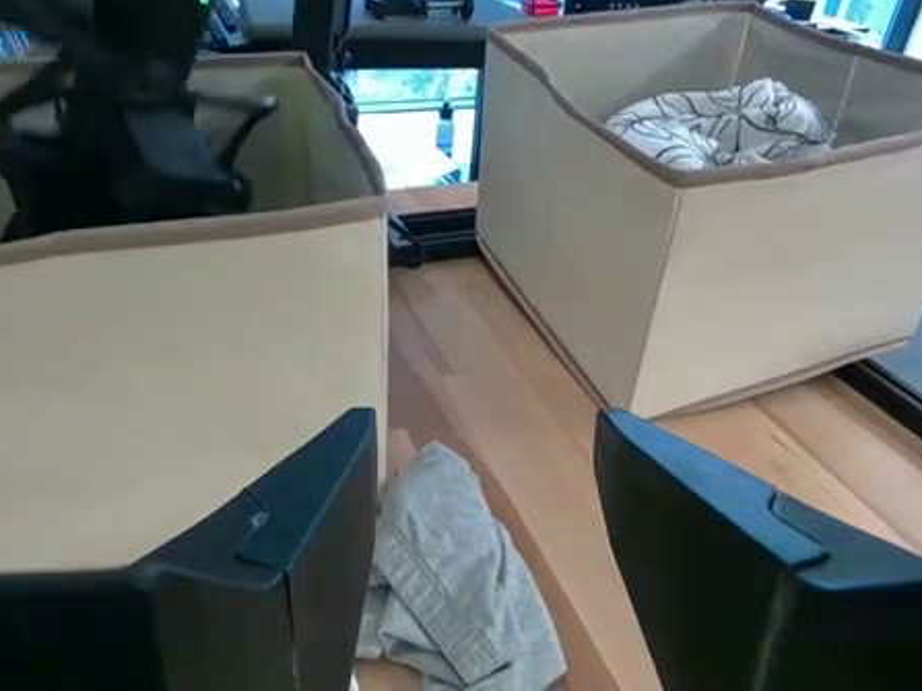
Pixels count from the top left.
**Question:** how far ahead of the gripper tips is the grey garment at pixel column 454, row 576 along its axis
Answer in millimeters. Roughly is fine.
**Answer:** The grey garment at pixel column 454, row 576 is 188 mm ahead.

**Question:** What is the two-direction offset between the gripper axis and the grey garment at pixel column 454, row 576 in millimeters? Roughly is fine.
**Answer:** 1 mm left and 193 mm down in the gripper frame.

